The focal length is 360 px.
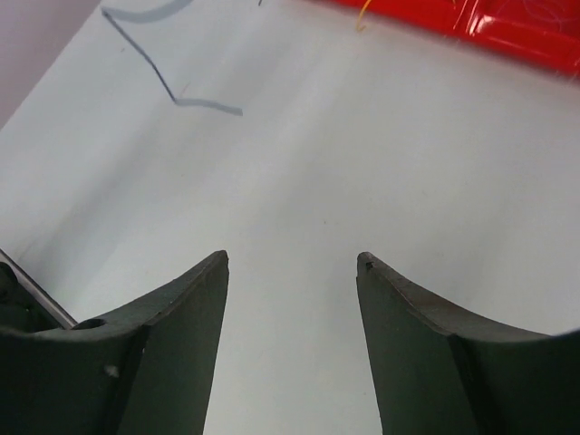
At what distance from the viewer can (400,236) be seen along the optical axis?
35.9 centimetres

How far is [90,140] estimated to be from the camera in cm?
48.8

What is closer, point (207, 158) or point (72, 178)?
point (207, 158)

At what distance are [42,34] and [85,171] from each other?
0.279 meters

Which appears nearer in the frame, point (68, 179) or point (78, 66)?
point (68, 179)

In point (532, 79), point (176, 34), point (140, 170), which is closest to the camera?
point (532, 79)

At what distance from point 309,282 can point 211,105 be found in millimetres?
261

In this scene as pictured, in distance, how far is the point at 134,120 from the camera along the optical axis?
1.575 ft

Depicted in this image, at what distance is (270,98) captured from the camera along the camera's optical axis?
440 mm

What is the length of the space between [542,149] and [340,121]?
20.8cm

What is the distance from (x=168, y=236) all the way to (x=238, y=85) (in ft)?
0.691

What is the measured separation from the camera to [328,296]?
1.181 ft

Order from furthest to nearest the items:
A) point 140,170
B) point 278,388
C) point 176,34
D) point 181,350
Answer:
point 176,34 → point 140,170 → point 278,388 → point 181,350

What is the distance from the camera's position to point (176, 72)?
0.486m

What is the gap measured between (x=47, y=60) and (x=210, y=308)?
632mm

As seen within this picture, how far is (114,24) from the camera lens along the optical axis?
0.540 meters

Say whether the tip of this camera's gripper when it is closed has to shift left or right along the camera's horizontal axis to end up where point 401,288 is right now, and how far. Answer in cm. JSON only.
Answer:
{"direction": "right", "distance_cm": 3.2}

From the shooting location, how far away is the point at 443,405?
6.6cm

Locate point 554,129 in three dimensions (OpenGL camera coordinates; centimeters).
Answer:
(26.2, 9.1, -35.2)

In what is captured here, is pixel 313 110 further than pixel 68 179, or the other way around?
pixel 68 179

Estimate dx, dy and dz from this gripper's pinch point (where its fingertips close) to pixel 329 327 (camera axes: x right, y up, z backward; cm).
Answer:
(3.6, -9.0, -20.2)

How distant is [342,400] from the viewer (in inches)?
13.07

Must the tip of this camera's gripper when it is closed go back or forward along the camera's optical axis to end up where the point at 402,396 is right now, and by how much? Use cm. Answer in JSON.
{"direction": "back", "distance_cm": 6.4}

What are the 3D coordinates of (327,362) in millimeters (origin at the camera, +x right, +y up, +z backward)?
(33, -139, -344)

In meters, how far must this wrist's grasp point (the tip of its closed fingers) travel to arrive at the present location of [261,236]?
0.247

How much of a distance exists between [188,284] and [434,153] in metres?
0.335

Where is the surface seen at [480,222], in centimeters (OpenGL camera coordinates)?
(18.3, -0.3, -34.5)
